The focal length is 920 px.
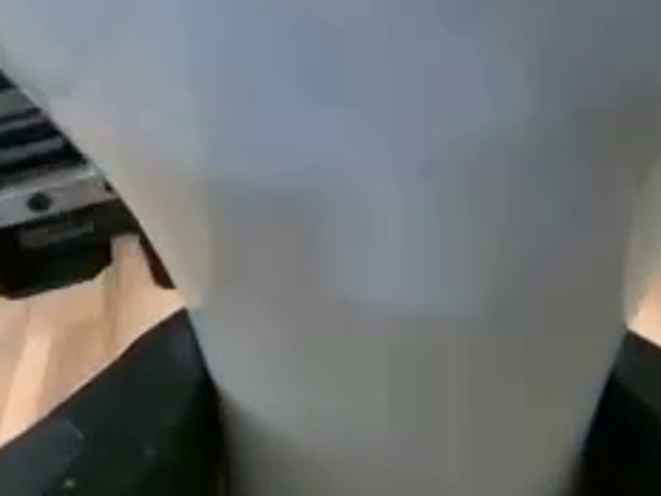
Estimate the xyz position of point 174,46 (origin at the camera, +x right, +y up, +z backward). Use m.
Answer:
(-0.010, 0.014, -0.061)

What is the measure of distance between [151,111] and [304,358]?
2.3cm

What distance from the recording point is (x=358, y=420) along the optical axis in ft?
0.248

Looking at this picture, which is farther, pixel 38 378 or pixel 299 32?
pixel 38 378

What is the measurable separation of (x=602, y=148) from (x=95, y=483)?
0.041 meters

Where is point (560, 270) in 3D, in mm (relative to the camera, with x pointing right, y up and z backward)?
(17, -2, -68)

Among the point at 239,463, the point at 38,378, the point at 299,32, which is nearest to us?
the point at 299,32

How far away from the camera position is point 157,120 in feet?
0.215

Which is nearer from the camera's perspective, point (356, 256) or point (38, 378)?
point (356, 256)

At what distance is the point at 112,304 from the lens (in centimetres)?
53.7

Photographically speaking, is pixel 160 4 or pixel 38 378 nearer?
pixel 160 4

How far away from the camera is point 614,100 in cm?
6.0

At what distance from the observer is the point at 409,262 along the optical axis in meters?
0.067

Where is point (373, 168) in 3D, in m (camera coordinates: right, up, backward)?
(0.003, 0.005, -0.063)

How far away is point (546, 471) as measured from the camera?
0.268 ft

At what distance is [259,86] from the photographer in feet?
0.199

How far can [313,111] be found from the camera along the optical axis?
6.1 centimetres

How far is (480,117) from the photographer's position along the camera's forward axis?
6.0cm

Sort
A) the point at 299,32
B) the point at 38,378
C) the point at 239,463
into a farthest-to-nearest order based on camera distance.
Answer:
1. the point at 38,378
2. the point at 239,463
3. the point at 299,32

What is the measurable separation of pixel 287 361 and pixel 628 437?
31mm
